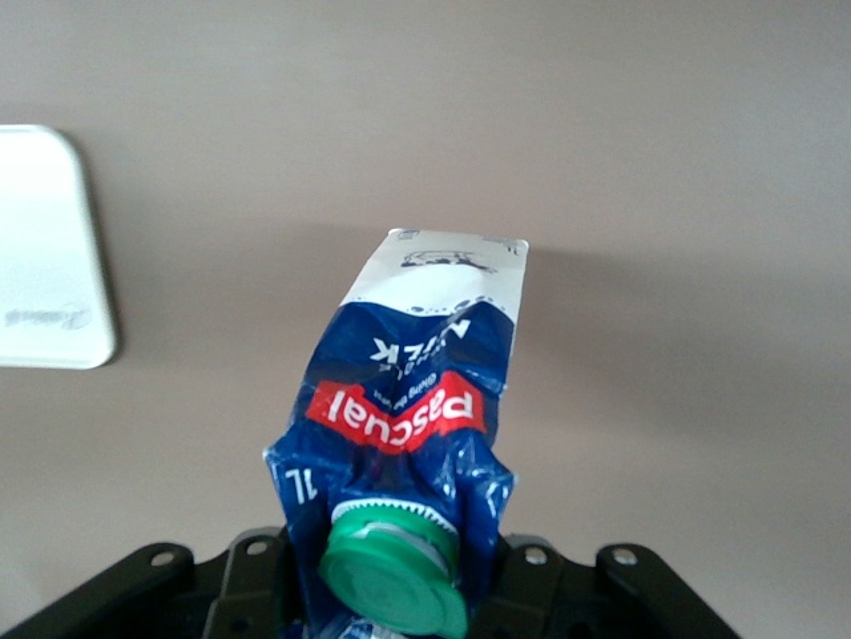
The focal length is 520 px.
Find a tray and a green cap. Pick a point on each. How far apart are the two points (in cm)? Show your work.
Tray: pixel (40, 253), depth ≈ 47.0 cm
Green cap: pixel (392, 578), depth ≈ 10.7 cm
Gap across the image ≈ 36.9 cm
Depth gap = 47.0 - 10.7 = 36.3 cm
Total distance = sqrt(gap across the image^2 + depth gap^2) = sqrt(36.9^2 + 36.3^2) = 51.8 cm
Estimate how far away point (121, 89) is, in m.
0.414
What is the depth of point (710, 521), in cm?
46.5
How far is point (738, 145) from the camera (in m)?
0.368
